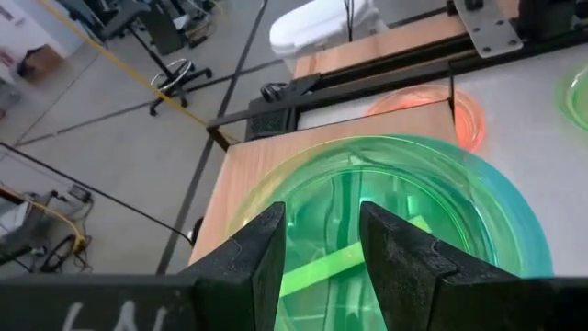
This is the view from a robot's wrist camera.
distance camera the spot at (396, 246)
Roughly 7.5 centimetres.

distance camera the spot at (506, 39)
Roughly 39.2 centimetres.

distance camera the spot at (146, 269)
Roughly 160.4 centimetres.

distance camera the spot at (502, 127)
Roughly 34.1 centimetres.

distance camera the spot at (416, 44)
Roughly 46.7 centimetres.

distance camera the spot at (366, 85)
Roughly 45.3 centimetres.

